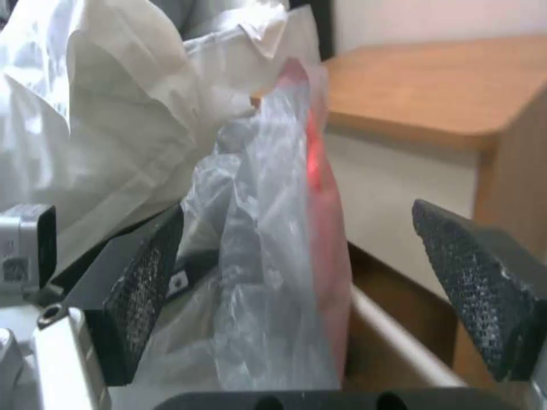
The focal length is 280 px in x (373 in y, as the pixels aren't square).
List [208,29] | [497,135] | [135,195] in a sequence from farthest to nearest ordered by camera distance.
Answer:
[208,29]
[135,195]
[497,135]

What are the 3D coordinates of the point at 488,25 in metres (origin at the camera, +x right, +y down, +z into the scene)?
(0.366, -0.230, 0.469)

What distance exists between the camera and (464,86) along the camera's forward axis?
1.056 feet

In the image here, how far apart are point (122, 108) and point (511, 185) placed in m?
0.498

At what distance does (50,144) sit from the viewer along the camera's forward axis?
37.7 cm

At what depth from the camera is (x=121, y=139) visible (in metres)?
0.425

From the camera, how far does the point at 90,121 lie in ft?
1.289

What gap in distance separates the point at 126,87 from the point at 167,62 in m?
0.065

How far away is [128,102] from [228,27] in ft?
0.881

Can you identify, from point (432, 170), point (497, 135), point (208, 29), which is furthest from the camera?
point (208, 29)

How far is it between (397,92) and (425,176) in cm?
10.1

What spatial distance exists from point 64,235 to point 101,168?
9.5cm

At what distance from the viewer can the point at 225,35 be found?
555mm

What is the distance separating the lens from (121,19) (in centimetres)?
36.1

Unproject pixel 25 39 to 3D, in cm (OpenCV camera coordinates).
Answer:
(-31.7, -15.8, 35.1)

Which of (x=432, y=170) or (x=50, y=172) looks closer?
(x=432, y=170)

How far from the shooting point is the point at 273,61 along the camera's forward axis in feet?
2.014

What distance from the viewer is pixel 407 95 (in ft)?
1.118

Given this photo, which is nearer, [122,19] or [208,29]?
[122,19]

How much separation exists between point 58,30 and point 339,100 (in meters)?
0.362

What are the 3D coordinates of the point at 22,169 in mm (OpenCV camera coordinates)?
(-342, -36, 374)

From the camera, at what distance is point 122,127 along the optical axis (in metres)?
0.421
